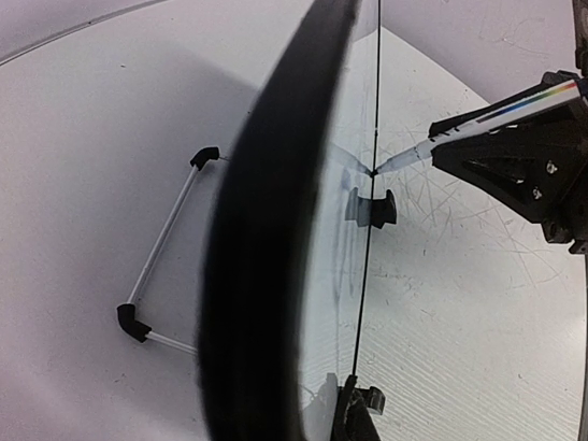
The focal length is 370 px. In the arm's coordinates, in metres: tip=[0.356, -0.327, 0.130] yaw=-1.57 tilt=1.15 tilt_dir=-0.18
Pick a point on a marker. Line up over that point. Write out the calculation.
Marker: pixel (554, 97)
Where the gripper would land: (246, 432)
Error right in the image ~ 0.104 m
Error up in the image ~ 0.131 m
Image right, in the arm's axes = (cos(yaw), sin(yaw)) = (cos(-1.57), sin(-1.57)) = (0.001, -1.000)
Image up, in the arm's axes = (-sin(yaw), cos(yaw)) = (1.000, 0.001)
Move = error right * image right + error up * image up = 0.104 * (0.001, -1.000) + 0.131 * (1.000, 0.001) = (0.131, -0.104) m
Goal = tip + move = (0.356, -0.327) + (0.131, -0.104) = (0.487, -0.431) m
Distance to move = sqrt(0.131**2 + (-0.104)**2) = 0.167 m
Lined up already (within 0.02 m)? 0.167 >= 0.02, so no
